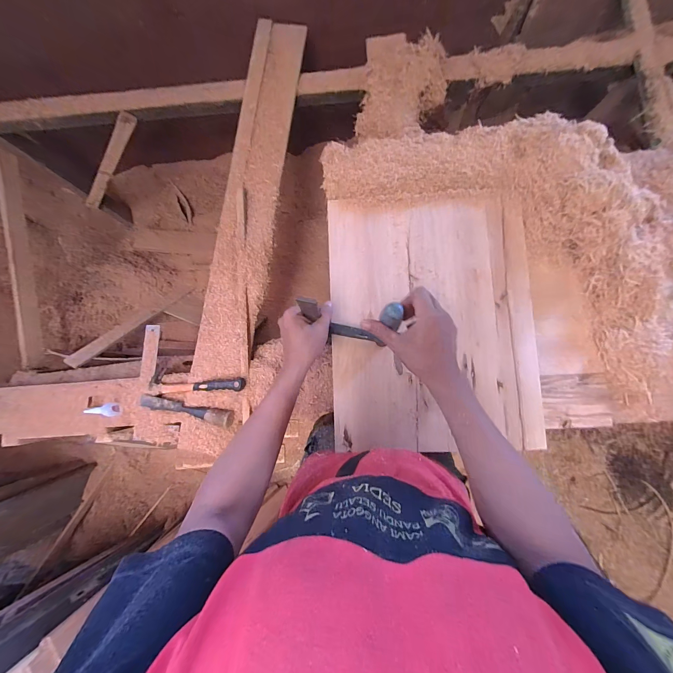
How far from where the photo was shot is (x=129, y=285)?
132.0 centimetres

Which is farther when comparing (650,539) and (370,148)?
(650,539)

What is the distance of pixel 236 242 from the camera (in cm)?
80.3

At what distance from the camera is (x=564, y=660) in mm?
174

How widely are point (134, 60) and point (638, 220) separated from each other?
1.591m

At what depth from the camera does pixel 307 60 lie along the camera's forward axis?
112.6 cm

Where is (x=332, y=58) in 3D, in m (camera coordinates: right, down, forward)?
(-0.015, -1.043, 1.124)

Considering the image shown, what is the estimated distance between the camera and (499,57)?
847 millimetres

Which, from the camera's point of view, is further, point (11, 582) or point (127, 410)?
point (11, 582)

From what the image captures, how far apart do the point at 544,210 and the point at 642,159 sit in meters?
0.428

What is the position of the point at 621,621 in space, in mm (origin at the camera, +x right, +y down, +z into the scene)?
(246, 246, 258)

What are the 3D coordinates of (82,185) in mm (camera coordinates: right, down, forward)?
(-1331, -791, 1566)

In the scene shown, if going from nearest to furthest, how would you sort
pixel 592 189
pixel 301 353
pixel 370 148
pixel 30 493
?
pixel 301 353, pixel 592 189, pixel 370 148, pixel 30 493

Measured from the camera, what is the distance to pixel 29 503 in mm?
1203

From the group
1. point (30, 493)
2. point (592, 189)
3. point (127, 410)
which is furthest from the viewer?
point (30, 493)

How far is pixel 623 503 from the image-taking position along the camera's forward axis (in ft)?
4.716

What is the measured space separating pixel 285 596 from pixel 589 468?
5.921 ft

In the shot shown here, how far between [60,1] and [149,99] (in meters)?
0.378

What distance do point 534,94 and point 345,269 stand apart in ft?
4.224

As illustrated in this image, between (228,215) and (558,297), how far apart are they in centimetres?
82.1

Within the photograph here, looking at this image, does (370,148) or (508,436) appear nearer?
(508,436)

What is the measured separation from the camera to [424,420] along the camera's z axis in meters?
0.574

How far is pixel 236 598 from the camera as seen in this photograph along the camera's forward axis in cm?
20.5
